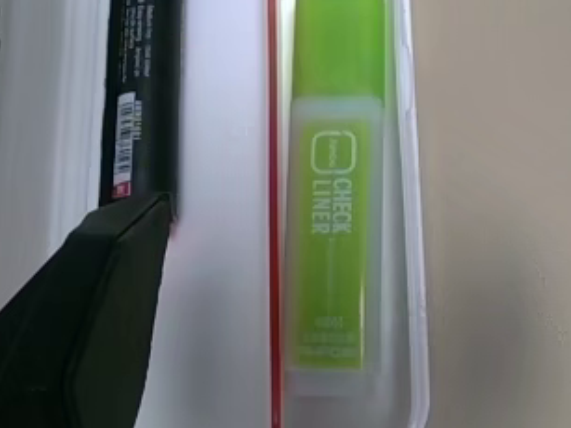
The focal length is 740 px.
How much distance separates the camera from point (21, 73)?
174 mm

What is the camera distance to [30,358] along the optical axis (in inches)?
3.30

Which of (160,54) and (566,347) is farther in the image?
(160,54)

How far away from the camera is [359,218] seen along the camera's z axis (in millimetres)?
189

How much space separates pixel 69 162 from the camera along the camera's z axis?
20.1cm

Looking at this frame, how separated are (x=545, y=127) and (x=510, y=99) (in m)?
0.01

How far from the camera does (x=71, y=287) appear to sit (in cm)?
9.4

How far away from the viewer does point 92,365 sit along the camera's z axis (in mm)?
89

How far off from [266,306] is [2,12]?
96 mm

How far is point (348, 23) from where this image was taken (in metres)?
0.20

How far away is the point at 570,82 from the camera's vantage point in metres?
0.20

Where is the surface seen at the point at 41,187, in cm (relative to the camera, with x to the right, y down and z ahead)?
(-6.0, -0.7, 18.5)

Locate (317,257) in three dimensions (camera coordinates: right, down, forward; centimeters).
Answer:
(0.8, 1.1, 18.9)

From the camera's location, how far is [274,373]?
191mm

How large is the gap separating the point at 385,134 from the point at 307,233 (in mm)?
35

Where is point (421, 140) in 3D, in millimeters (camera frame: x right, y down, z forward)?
(38, -21, 203)

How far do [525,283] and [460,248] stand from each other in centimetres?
1.9
